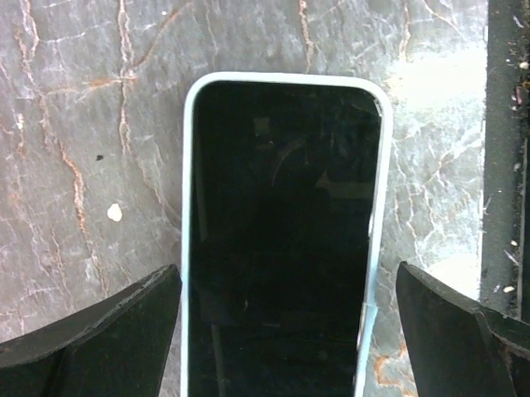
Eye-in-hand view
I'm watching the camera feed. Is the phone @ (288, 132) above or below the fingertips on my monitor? above
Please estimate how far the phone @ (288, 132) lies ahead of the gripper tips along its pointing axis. 1.6 in
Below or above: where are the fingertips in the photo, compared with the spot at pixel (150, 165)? below
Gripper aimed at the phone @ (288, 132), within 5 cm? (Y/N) Y
